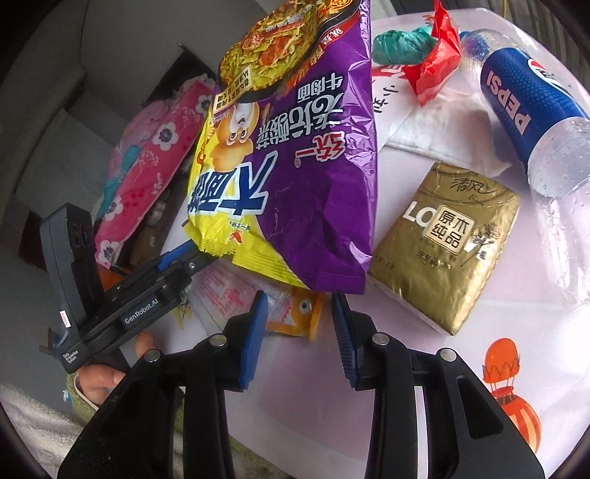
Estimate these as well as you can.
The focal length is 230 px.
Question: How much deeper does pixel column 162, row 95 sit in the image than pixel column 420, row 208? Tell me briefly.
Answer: My estimate is 1970 millimeters.

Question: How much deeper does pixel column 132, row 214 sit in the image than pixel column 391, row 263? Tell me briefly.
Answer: My estimate is 1382 millimeters.

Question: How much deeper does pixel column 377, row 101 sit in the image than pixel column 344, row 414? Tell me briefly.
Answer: My estimate is 66 millimeters.

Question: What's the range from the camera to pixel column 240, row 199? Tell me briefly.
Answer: Looks like 123 millimeters.

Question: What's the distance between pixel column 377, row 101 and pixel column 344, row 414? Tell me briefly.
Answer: It comes to 216 millimeters.

